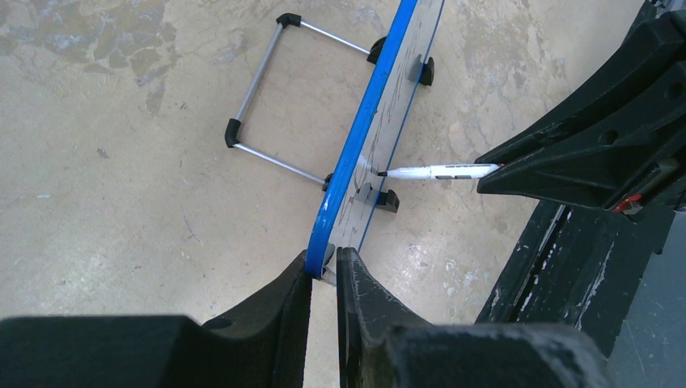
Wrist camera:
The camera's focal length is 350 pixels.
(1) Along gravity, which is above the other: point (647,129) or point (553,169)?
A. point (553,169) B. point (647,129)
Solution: B
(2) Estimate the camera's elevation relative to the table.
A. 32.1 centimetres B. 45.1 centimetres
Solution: A
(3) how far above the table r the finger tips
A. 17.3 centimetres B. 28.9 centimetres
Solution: A
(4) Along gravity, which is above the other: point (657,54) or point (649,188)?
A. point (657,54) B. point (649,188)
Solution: A
